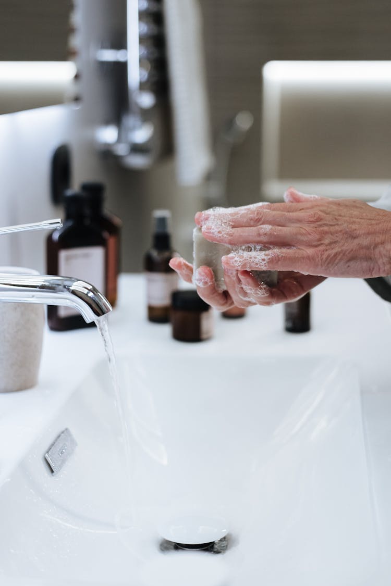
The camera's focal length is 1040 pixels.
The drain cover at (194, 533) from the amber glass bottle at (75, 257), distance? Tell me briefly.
About 0.46m, straight-line.
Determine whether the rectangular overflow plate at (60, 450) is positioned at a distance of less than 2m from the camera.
Yes
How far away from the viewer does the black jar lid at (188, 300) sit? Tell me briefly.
I'd say 1.28m.
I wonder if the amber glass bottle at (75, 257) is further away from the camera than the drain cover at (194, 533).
Yes
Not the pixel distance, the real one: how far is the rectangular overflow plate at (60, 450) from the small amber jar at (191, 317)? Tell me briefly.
roughly 0.31m
